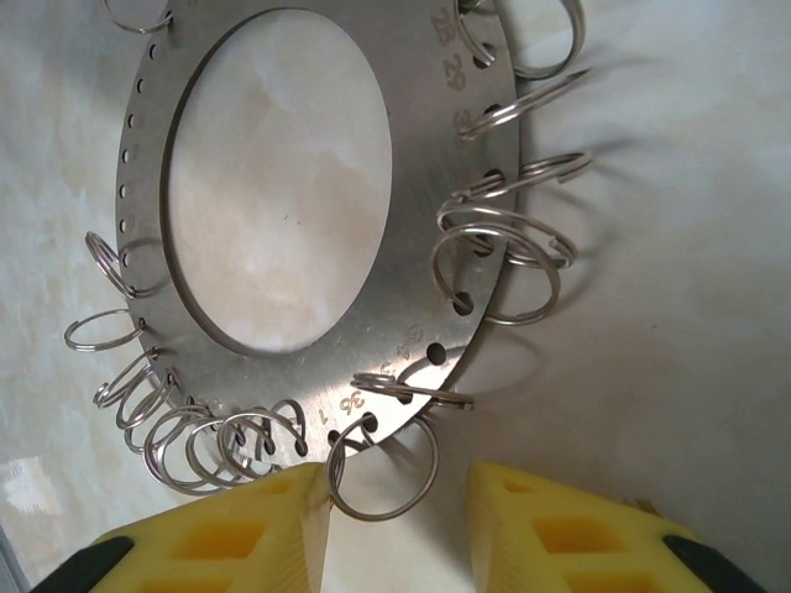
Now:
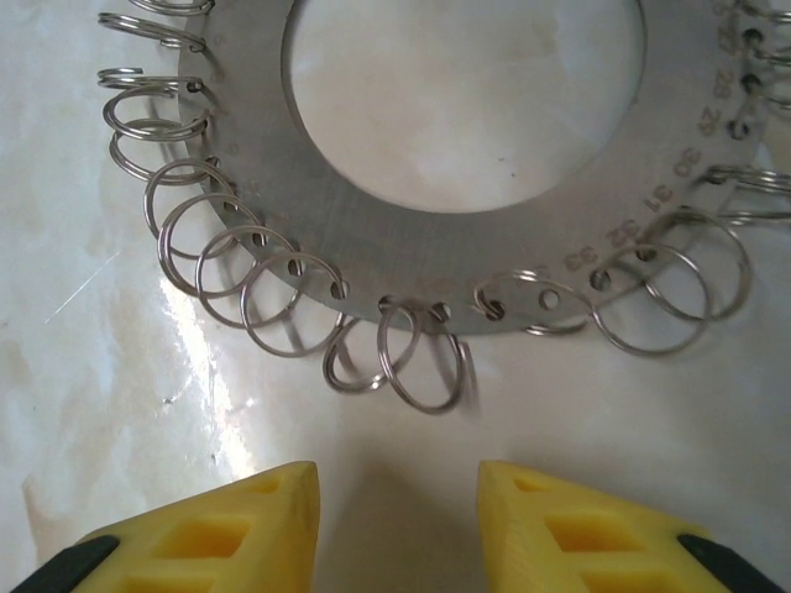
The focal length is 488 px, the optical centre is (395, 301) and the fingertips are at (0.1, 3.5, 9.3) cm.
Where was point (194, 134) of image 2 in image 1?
[168, 389]
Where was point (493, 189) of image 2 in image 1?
[297, 244]
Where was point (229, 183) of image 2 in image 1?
[205, 409]
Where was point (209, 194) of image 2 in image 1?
[198, 428]
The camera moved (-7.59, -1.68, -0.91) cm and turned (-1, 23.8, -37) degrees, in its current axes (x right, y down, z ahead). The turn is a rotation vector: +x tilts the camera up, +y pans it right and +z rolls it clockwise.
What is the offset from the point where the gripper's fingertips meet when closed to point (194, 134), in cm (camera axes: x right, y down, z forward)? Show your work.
Match in image 1: (168, 389)
Lens distortion: small
With the camera's turn undone = (168, 389) rotated by (1, -23.8, 37) degrees = (-154, 119)
Disparity in x = -154 - 194 = -348 px
Pixels from centre = -154 - 395 = -549 px
Depth = (focal length * move right - pixels from centre * move ahead) / disparity = (488 * (-7.59) - (-549) * (-0.91)) / (-348) = (-3703.92 - 499.59) / (-348) = -4203.51 / (-348) = 12.1 cm
Right of the camera = (x - centre x) * depth / focal length = (194 - 395) * 12.1 / 488 = -5.0 cm
Down from the camera = (y - centre y) * depth / focal length = (134 - 301) * 12.1 / 488 = -4.1 cm
From the fingertips = (right, down, depth) - fingertips = (-5.0, -4.1, 12.1) - (0.1, 3.5, 9.3) = (-5.1, -7.6, 2.8) cm
Between the fingers? no
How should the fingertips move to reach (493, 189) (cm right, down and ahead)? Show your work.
Match in image 1: (297, 244)
Lens distortion: small
With the camera's turn undone = (297, 244) rotated by (1, -23.8, 37) degrees = (140, 99)
Disparity in x = 140 - 493 = -353 px
Pixels from centre = 140 - 395 = -255 px
Depth = (focal length * move right - pixels from centre * move ahead) / disparity = (488 * (-7.59) - (-255) * (-0.91)) / (-353) = (-3703.92 - 232.05) / (-353) = -3935.97 / (-353) = 11.2 cm
Right of the camera = (x - centre x) * depth / focal length = (493 - 395) * 11.2 / 488 = 2.2 cm
Down from the camera = (y - centre y) * depth / focal length = (189 - 301) * 11.2 / 488 = -2.6 cm
From the fingertips = (right, down, depth) - fingertips = (2.2, -2.6, 11.2) - (0.1, 3.5, 9.3) = (2.1, -6.1, 1.9) cm
Between the fingers? no
